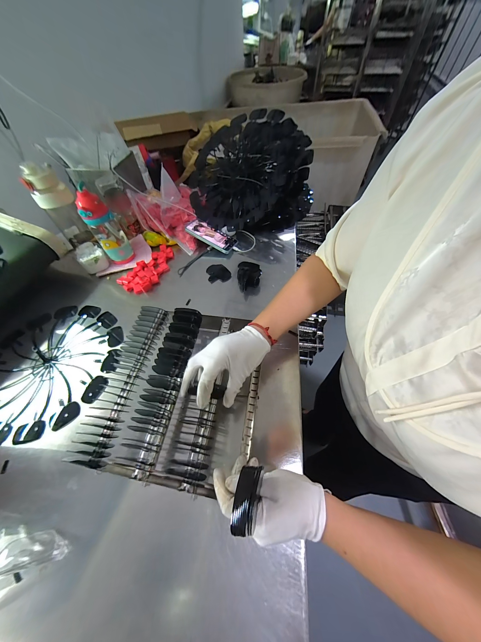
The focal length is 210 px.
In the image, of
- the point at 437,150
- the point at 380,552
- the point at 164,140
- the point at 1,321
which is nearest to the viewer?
the point at 437,150

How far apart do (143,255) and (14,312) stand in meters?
0.354

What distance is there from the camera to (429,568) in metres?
0.209

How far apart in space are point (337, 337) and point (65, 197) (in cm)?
156.9

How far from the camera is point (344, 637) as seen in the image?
0.888 m

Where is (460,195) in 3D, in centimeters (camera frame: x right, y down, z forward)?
(18.4, -10.5, 17.9)

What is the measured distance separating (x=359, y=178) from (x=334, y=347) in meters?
1.054

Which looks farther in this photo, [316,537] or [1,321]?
[1,321]

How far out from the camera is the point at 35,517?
1.151ft

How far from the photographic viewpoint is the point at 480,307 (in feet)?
0.594

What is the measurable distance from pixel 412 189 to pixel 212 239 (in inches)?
21.37

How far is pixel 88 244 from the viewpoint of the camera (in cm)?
65.3

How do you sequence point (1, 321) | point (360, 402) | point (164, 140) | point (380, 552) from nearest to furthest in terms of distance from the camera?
1. point (380, 552)
2. point (360, 402)
3. point (1, 321)
4. point (164, 140)

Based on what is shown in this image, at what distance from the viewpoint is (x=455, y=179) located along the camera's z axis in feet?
0.588

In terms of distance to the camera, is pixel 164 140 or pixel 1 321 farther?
pixel 164 140

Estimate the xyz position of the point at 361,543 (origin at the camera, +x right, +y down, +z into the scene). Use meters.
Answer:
(0.131, 0.240, 0.230)

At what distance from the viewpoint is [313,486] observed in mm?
263

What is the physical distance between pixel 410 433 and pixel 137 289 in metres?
0.640

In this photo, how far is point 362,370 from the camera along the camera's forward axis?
0.283 m

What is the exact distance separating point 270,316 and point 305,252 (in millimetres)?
628

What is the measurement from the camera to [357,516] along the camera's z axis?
24.9 centimetres

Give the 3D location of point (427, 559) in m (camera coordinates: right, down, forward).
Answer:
(0.186, 0.239, 0.213)
